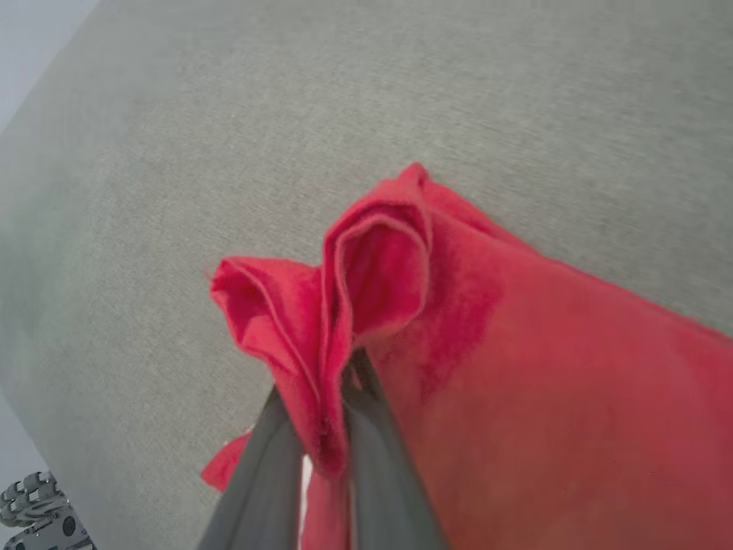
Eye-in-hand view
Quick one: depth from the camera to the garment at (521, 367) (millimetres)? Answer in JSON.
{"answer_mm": 148}
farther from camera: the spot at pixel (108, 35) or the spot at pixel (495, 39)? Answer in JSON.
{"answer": "spot at pixel (108, 35)"}
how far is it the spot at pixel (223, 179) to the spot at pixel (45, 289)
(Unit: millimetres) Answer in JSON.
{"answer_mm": 176}
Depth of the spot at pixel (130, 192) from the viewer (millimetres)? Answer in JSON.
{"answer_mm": 262}
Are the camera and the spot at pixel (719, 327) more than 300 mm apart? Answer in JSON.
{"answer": false}
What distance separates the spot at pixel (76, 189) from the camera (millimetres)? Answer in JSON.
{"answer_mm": 286}
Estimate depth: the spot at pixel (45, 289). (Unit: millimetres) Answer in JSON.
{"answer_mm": 265}
